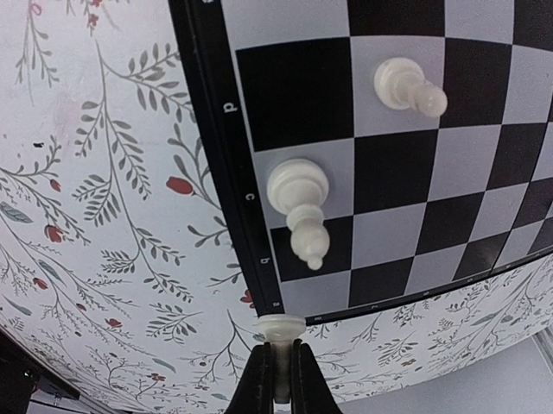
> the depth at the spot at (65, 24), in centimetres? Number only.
7.0
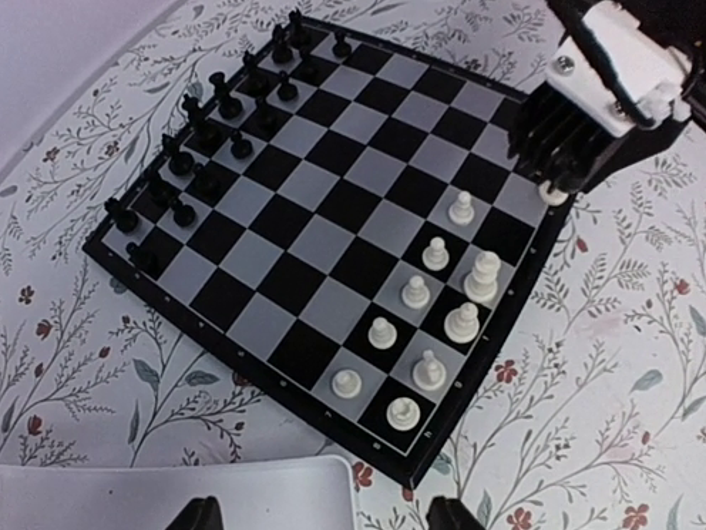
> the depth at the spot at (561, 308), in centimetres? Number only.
28.5
